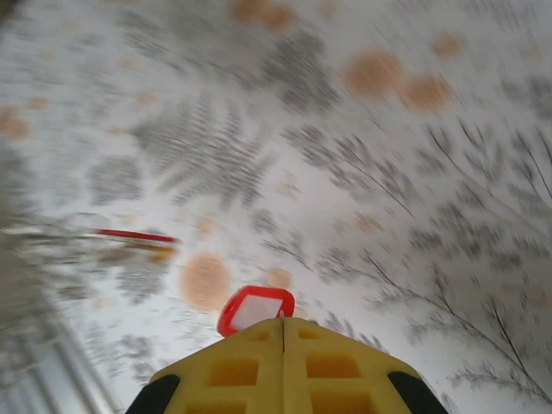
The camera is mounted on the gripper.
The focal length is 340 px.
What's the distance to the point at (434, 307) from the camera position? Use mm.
191 mm or so.
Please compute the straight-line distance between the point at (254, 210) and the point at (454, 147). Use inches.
That's roughly 6 in.
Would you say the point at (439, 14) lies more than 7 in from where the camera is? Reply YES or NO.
YES
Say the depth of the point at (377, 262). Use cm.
Roughly 21 cm.
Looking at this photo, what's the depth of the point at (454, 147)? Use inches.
The depth is 8 in.
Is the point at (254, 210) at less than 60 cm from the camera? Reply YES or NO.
YES
